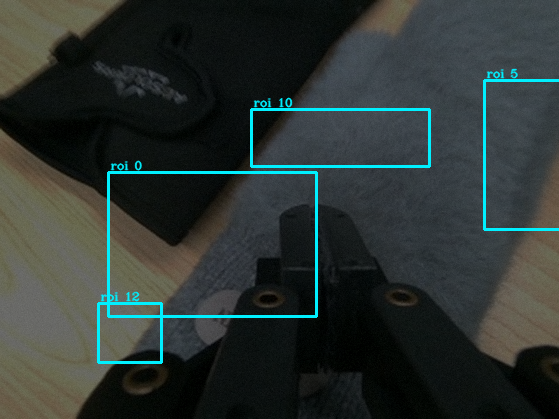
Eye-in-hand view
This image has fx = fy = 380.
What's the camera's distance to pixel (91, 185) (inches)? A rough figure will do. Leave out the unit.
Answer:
6
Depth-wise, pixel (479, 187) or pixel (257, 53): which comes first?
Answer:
pixel (479, 187)
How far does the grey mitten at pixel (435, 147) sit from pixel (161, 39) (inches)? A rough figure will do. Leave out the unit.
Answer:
5
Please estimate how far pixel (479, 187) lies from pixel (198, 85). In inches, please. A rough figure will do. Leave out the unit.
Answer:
4
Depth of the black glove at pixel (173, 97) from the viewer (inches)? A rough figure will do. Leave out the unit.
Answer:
5
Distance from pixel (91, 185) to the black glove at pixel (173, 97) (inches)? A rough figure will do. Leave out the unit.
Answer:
2
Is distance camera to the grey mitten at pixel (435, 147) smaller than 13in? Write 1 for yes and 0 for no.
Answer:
1
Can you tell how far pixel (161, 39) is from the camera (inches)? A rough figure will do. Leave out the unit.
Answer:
6
